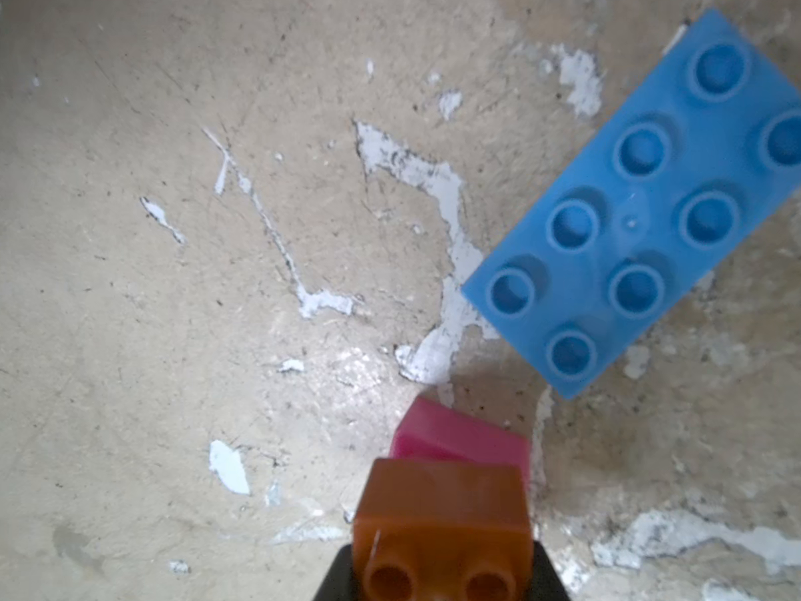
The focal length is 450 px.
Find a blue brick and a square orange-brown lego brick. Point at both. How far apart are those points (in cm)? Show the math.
Blue brick: pixel (717, 138), depth ≈ 8.0 cm
Square orange-brown lego brick: pixel (442, 533), depth ≈ 7.8 cm
Gap across the image ≈ 8.1 cm
Depth gap = 8.0 − 7.8 = 0.2 cm
Distance = √(gap across the image² + depth gap²) = √(8.1² + 0.2²) = 8.1 cm
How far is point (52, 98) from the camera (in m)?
0.127
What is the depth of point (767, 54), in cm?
9.1
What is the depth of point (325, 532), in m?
0.135
